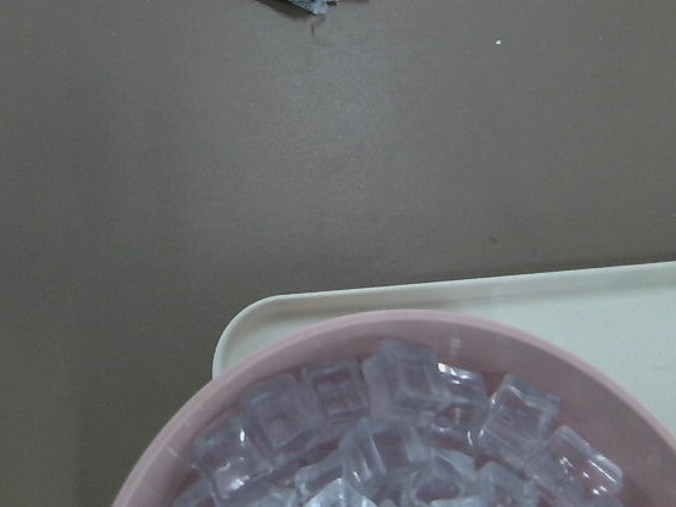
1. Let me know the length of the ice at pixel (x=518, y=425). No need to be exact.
30 millimeters.
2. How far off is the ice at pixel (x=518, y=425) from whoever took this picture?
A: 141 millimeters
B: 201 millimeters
B
